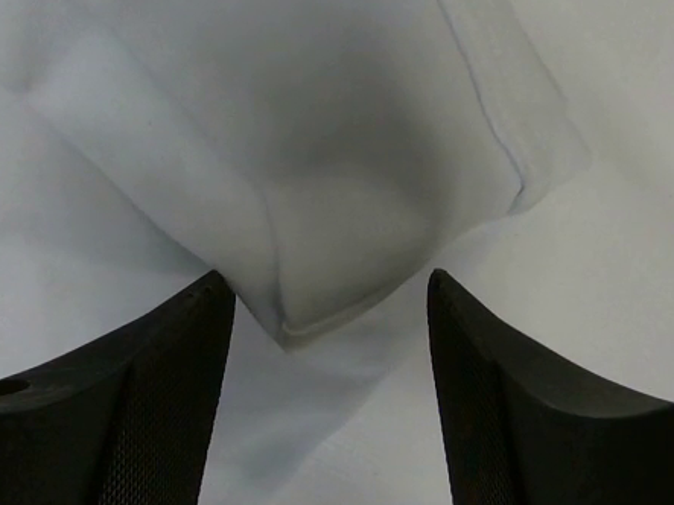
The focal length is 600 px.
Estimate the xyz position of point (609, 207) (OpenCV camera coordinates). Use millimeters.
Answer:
(87, -14, 188)

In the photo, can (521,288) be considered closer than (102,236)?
No

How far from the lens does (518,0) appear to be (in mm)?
148

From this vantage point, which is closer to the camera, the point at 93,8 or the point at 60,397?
the point at 60,397

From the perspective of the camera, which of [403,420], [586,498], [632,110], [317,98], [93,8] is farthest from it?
[403,420]

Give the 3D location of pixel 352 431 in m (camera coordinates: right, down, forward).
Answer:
(0.005, 0.058, 0.201)

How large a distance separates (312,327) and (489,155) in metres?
0.07

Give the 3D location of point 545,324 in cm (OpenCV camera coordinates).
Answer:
(7.1, 2.4, 20.3)

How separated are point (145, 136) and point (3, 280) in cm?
5.1

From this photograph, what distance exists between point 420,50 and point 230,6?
0.155 feet

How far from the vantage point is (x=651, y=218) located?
0.20 m

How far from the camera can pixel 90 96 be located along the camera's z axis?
0.13 metres

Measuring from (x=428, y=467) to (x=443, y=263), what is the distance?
84 mm

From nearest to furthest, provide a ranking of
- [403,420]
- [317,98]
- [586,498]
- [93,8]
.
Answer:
[586,498] → [93,8] → [317,98] → [403,420]

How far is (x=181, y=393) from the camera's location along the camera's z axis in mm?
106

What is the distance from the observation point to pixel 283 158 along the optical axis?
14.9cm

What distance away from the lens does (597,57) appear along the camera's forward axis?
0.531ft

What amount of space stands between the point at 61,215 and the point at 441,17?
10.3 cm

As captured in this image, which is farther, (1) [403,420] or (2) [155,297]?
(1) [403,420]

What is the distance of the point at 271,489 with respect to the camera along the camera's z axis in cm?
20.3

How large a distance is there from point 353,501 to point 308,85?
148mm

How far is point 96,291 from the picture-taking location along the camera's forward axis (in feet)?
0.51

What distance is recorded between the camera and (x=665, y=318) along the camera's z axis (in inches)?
8.63
